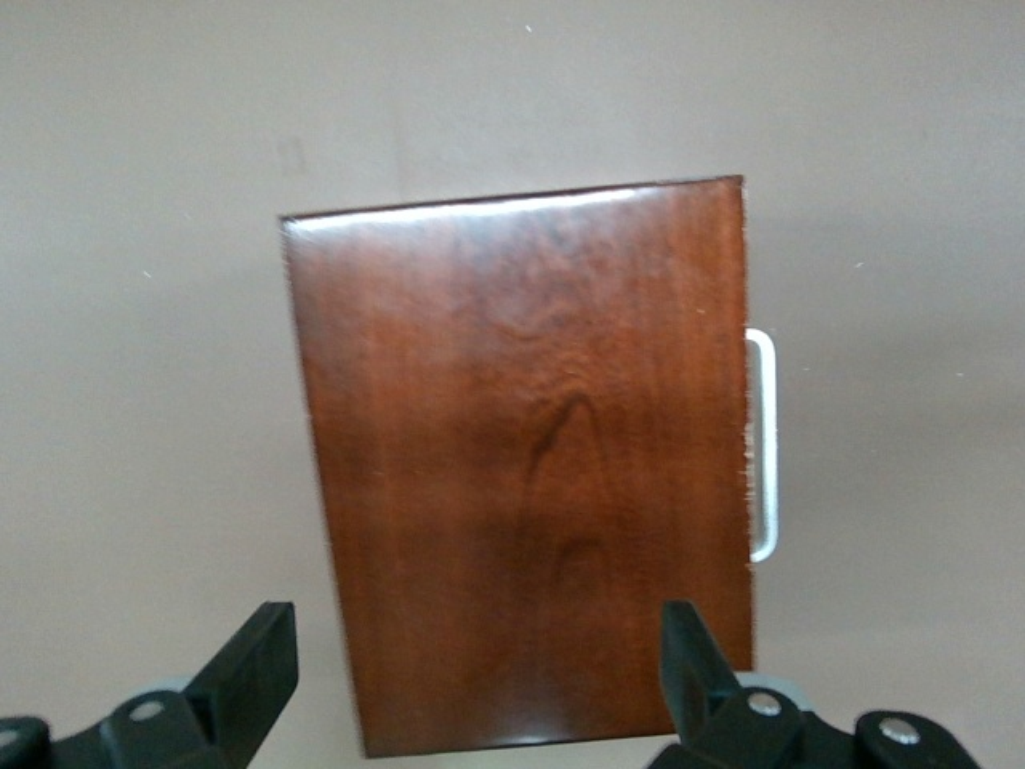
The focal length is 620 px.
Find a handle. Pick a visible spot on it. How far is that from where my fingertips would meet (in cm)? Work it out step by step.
Where the fingertips would meet: at (478, 626), depth ~ 16.4 cm
Handle: at (766, 444), depth ~ 57.7 cm
Forward = object depth - fingertip depth = 57.7 - 16.4 = 41.3 cm
Right of the fingertips ~ 24.2 cm
Down from the fingertips ~ -1.3 cm
Total distance = sqrt(forward**2 + right**2 + down**2) = sqrt(41.3**2 + 24.2**2 + (-1.3)**2) = 47.9 cm
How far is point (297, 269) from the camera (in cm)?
34.4
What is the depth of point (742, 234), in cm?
34.2
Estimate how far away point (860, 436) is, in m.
0.576
